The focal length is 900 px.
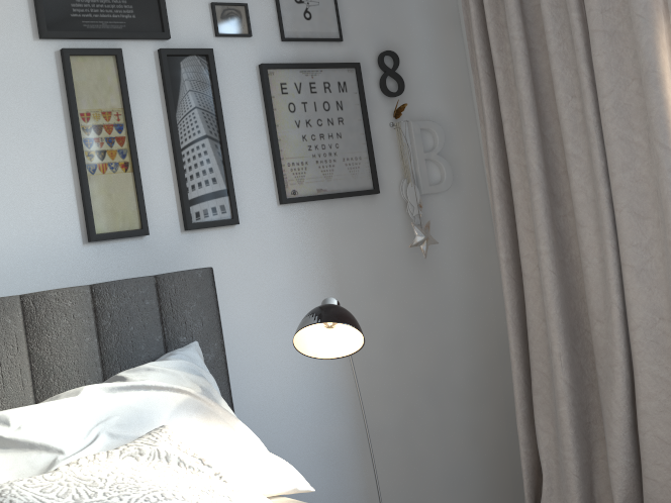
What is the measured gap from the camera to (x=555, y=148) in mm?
2600

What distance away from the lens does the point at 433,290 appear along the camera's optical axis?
2.92 m

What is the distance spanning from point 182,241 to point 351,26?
92cm

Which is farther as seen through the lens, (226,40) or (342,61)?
(342,61)

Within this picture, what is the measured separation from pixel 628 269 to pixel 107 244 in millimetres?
1342

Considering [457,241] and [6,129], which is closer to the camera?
[6,129]

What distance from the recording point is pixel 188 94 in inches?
96.6

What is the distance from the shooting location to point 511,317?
2661 millimetres

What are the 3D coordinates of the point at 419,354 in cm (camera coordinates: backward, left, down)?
(-286, -26, 32)

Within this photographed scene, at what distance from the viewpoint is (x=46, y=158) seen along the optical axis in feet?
7.26

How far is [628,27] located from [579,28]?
0.13 metres

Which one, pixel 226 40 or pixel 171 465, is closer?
pixel 171 465

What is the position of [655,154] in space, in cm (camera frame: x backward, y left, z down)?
(-225, -78, -24)

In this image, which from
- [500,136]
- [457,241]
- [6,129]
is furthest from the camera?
[457,241]

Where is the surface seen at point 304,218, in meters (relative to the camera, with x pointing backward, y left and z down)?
(-2.65, 0.09, -0.10)

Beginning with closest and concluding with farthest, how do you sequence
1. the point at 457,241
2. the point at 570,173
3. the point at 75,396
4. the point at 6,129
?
1. the point at 75,396
2. the point at 6,129
3. the point at 570,173
4. the point at 457,241

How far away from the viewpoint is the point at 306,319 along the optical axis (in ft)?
6.29

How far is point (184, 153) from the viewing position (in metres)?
2.43

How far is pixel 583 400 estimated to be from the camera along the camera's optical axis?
8.36ft

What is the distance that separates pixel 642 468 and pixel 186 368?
1219mm

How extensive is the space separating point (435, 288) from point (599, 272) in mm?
610

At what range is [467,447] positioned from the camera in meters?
2.94

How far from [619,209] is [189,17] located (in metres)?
1.27
